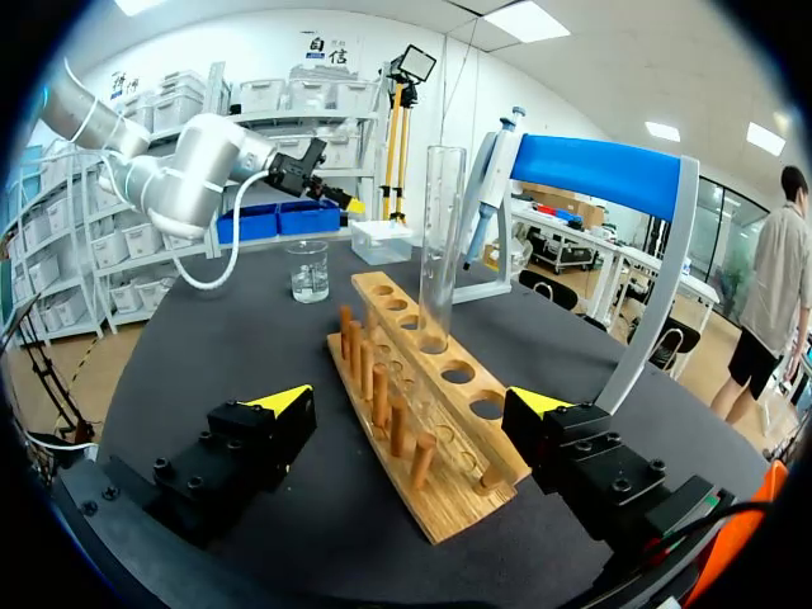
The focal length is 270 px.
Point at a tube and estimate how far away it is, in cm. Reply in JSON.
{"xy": [447, 161], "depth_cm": 11.8}
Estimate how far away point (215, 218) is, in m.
1.337
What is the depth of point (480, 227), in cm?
32.1
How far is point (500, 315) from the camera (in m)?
0.398
